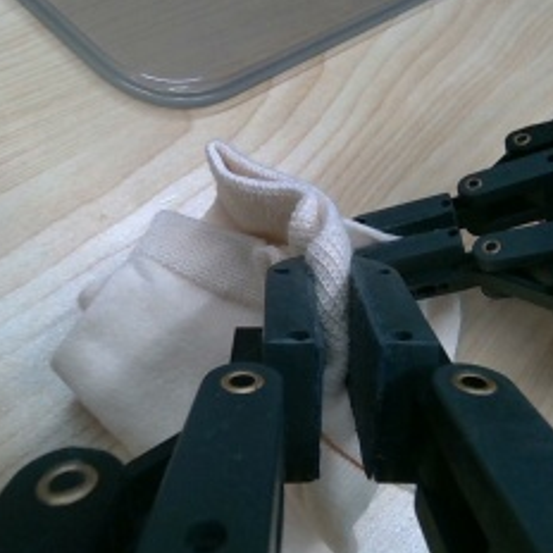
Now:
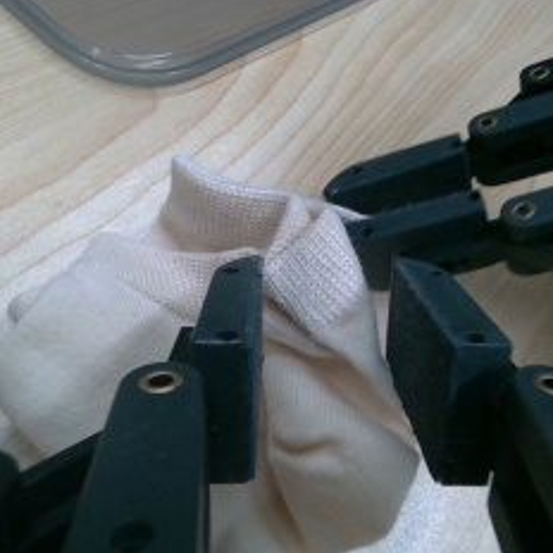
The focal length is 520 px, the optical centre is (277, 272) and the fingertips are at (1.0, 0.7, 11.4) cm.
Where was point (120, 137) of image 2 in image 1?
[157, 155]
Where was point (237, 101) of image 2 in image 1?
[264, 121]
